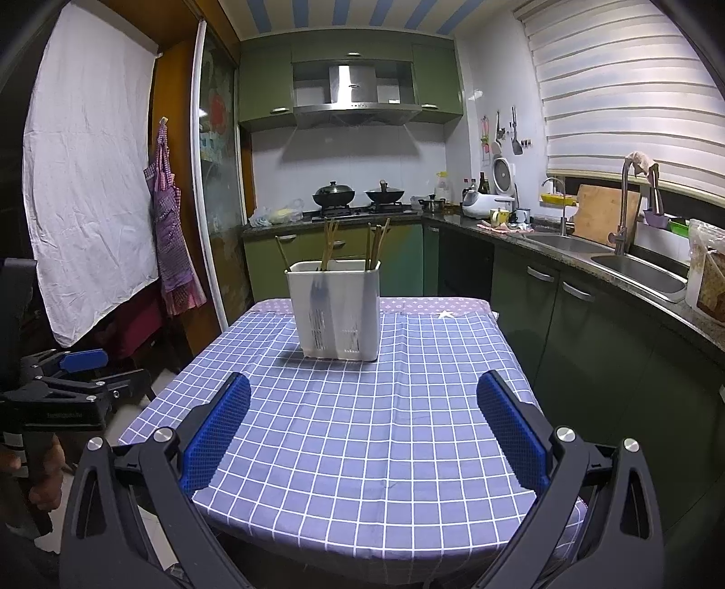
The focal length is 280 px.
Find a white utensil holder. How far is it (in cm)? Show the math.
Location: (336, 310)
Edges: (332, 259), (333, 358)
Size in the image = √((333 − 332)² + (358 − 259)²) = 99 px
True size ≈ 16.4 cm
Distance = focal length × true size ÷ size in the image = 280 × 16.4 ÷ 99 = 46.4 cm
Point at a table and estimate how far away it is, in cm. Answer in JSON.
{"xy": [408, 453], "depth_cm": 27.5}
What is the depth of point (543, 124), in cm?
114.0
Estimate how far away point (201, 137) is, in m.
1.11
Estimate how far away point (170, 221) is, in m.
1.08
